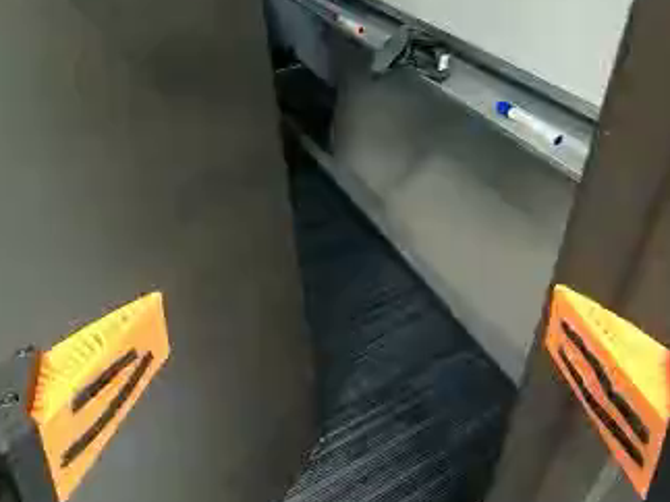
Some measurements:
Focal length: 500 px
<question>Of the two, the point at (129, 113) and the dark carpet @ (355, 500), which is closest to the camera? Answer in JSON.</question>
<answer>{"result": "point at (129, 113)"}</answer>
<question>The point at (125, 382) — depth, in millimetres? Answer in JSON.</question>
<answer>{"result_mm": 161}</answer>
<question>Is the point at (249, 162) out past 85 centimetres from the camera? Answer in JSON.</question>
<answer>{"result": false}</answer>
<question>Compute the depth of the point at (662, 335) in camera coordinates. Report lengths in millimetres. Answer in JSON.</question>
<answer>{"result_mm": 262}</answer>
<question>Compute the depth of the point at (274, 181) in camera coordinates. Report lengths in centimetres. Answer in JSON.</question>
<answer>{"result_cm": 60.8}</answer>
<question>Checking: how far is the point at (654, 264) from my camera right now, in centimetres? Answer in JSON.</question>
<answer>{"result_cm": 25.1}</answer>
